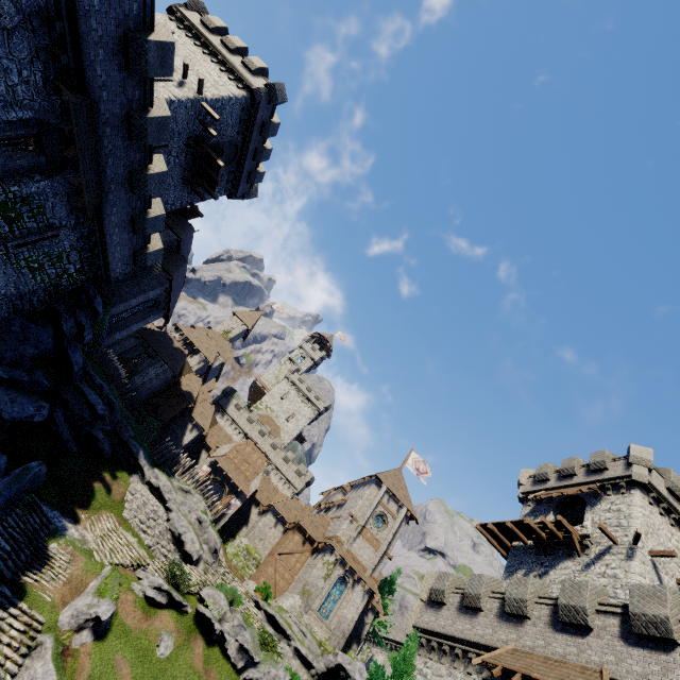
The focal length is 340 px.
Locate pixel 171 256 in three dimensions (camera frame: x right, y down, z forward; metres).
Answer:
(-14.39, -7.13, 29.05)

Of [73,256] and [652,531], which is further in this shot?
[652,531]

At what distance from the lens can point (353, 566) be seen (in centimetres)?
3378

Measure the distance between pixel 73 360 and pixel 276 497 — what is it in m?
29.4

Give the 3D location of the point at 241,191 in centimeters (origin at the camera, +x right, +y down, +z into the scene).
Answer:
(-1008, -1520, 3488)

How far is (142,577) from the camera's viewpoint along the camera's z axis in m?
21.0

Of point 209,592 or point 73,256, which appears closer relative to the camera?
point 73,256

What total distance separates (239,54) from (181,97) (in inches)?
365

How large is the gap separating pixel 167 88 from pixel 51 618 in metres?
30.7

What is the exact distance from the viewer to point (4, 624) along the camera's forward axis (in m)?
14.2

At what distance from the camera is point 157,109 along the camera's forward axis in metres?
15.7

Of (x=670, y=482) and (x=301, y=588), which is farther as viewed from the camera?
(x=301, y=588)

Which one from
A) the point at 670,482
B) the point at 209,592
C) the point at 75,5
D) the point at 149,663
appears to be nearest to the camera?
the point at 75,5

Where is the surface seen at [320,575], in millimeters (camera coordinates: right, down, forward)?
(-1866, 22345, 32281)

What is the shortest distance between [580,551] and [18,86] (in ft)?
127

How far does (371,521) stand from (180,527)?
19534 mm

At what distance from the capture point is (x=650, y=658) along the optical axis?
39.8 feet

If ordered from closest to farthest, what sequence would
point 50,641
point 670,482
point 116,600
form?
point 50,641, point 116,600, point 670,482

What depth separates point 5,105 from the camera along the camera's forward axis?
12.1 m

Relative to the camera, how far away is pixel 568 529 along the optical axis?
24.3 m

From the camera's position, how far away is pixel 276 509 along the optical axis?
38594 millimetres

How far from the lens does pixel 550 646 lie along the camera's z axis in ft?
48.7

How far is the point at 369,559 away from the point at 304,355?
48524 mm
